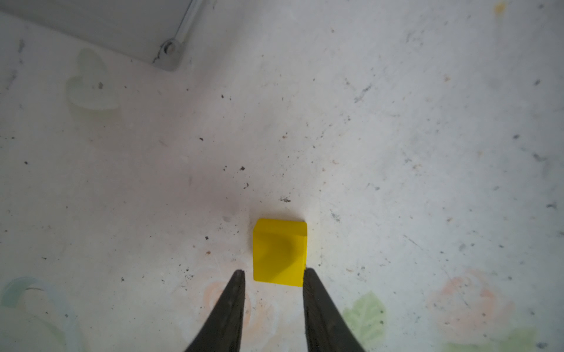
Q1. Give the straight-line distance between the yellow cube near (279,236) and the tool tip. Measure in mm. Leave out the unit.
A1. 21

